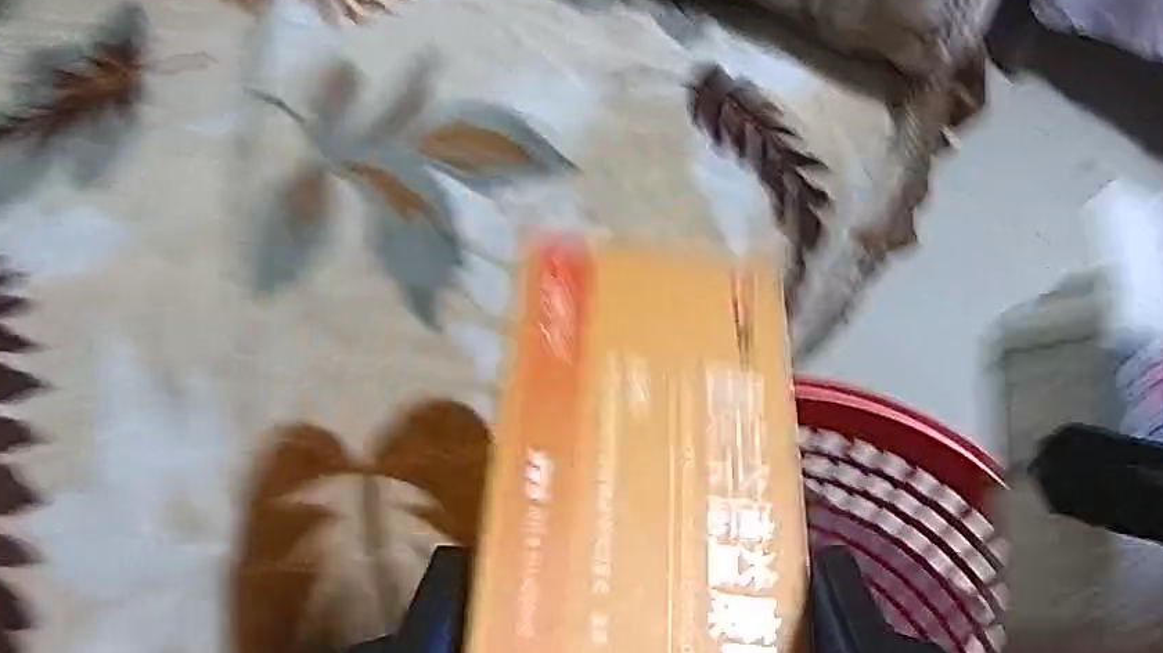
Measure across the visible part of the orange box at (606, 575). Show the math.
Physical span ≈ 4.3 cm
Edges: (473, 560), (805, 598)
Apparent span = √((805 − 473)² + (598 − 560)²) = 334 px
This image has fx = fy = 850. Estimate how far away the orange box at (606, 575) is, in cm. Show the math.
Depth = focal length × physical span ÷ apparent span = 850 × 4.3 ÷ 334 = 10.9 cm
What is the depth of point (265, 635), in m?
0.202
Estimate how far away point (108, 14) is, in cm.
37.6
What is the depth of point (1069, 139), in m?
1.548
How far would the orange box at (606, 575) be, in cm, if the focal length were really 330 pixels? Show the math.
Depth = focal length × physical span ÷ apparent span = 330 × 4.3 ÷ 334 = 4.2 cm
